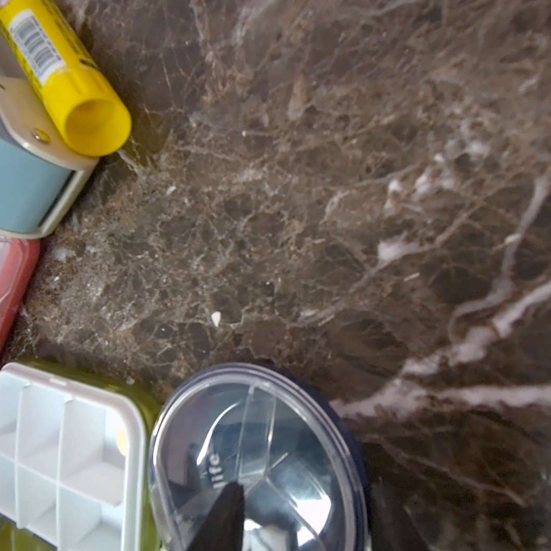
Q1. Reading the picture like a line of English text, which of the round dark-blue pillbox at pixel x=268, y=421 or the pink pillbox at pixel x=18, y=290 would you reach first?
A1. The pink pillbox.

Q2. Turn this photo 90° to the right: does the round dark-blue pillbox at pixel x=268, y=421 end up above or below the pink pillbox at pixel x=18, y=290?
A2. Below.

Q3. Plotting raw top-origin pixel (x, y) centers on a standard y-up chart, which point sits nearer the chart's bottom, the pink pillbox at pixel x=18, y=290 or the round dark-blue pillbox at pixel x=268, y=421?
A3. The pink pillbox.

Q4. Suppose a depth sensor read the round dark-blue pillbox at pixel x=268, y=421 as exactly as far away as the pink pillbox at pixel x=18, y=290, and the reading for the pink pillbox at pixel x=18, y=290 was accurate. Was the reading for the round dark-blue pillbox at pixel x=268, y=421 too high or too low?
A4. Too high.

